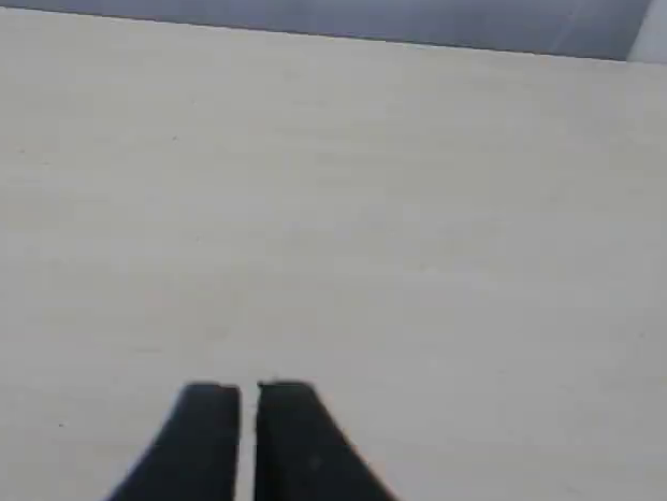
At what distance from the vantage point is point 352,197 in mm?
507

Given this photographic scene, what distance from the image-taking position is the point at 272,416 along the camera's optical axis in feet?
0.35

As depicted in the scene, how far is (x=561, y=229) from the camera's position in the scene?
50.7 cm

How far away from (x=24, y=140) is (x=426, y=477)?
0.29m

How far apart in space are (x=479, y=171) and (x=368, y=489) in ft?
1.54

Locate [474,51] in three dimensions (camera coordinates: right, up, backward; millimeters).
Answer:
(99, 142, -698)

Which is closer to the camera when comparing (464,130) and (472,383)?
(472,383)

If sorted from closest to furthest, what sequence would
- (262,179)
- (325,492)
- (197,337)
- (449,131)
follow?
(325,492)
(197,337)
(262,179)
(449,131)

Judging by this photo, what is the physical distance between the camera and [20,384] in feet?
1.17

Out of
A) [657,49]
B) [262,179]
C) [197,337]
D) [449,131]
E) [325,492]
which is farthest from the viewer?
[657,49]

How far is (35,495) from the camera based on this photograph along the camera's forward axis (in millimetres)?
315

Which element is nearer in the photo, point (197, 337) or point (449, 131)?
point (197, 337)

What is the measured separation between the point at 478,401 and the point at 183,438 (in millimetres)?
303

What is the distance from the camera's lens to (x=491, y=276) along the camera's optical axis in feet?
1.52

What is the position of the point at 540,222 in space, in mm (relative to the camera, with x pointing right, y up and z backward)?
(106, 15, -513)

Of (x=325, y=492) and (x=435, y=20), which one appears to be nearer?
(x=325, y=492)

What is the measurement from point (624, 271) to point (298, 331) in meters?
0.17

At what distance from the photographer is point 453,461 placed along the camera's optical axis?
360 mm

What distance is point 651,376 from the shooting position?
16.53 inches

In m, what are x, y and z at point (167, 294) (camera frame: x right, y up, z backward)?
(-0.073, -0.019, -0.415)

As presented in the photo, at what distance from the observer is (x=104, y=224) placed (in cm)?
45.3

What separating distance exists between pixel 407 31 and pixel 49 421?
1.577 ft

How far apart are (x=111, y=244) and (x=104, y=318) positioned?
54mm
